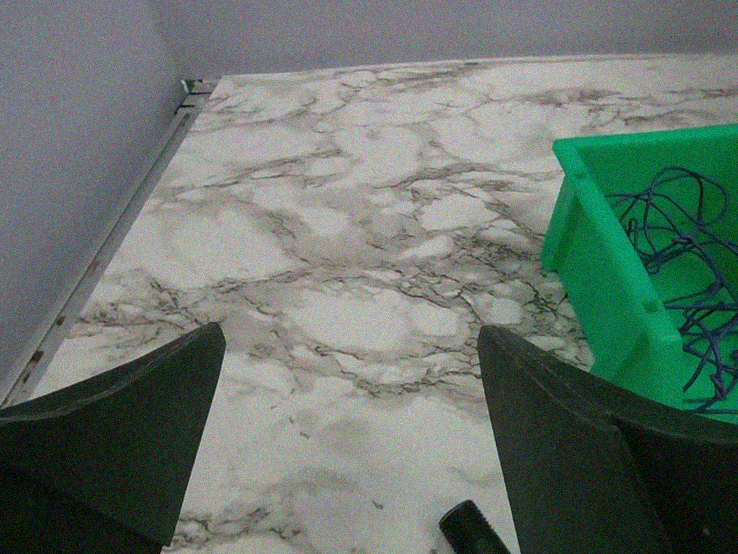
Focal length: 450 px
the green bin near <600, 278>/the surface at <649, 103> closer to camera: the green bin near <600, 278>
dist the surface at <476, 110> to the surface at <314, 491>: 0.376 m
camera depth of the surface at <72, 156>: 0.389 m
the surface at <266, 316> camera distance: 0.300 m
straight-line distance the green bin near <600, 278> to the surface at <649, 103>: 0.291 m
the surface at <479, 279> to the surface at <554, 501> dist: 0.217 m
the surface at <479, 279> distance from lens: 0.307 m
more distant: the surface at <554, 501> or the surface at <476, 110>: the surface at <476, 110>
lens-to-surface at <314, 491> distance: 0.227 m
